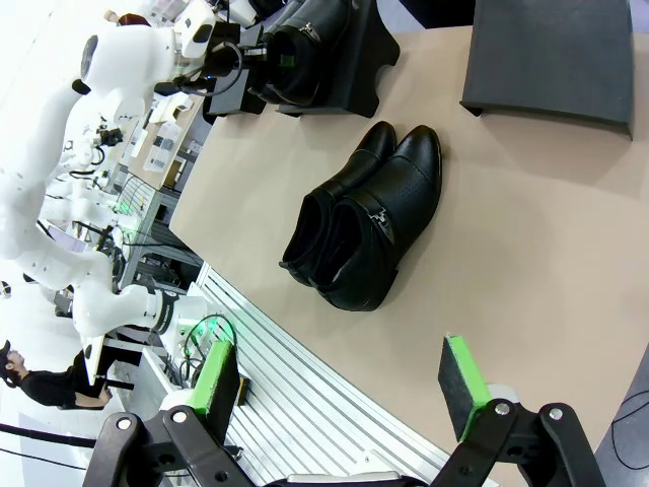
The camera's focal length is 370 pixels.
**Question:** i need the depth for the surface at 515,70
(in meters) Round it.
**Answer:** 0.35 meters

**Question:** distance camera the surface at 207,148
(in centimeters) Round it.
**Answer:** 109 centimeters

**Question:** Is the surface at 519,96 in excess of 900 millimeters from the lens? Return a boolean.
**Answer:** false

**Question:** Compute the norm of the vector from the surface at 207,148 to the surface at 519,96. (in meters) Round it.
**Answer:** 0.95 meters

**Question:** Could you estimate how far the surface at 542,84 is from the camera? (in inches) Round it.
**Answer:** 13 inches

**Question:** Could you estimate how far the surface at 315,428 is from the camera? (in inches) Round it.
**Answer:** 26 inches

